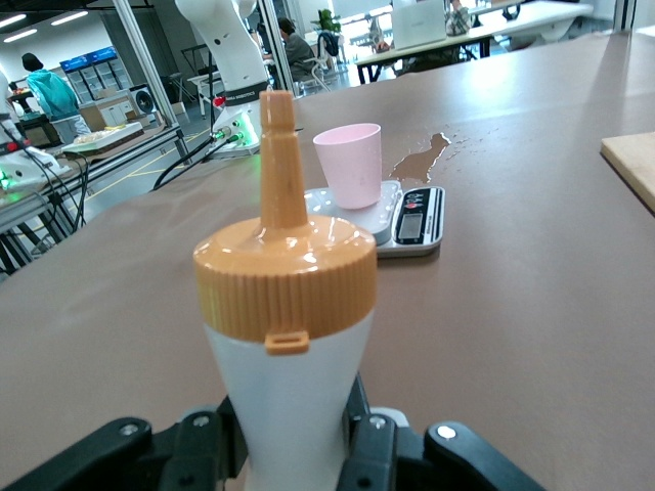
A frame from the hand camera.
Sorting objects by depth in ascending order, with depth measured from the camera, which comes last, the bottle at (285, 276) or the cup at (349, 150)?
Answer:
the cup
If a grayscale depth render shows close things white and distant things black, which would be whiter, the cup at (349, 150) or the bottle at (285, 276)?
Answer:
the bottle
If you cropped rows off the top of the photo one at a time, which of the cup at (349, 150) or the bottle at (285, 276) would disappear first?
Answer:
the cup
